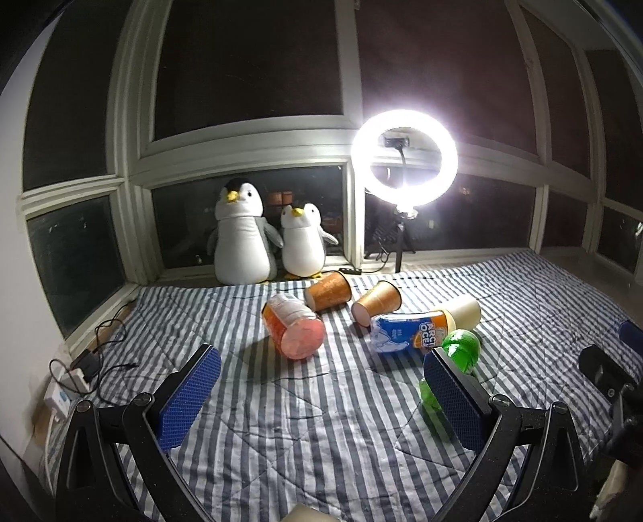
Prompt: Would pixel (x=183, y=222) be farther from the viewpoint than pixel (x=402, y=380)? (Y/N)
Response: Y

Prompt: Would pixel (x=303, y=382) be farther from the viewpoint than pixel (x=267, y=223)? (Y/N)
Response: N

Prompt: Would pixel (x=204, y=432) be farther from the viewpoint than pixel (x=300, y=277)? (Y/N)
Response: N

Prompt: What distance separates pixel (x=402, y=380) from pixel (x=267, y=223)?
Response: Roughly 20 in in a straight line.

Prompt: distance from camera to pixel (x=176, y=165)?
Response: Maybe 23 in.

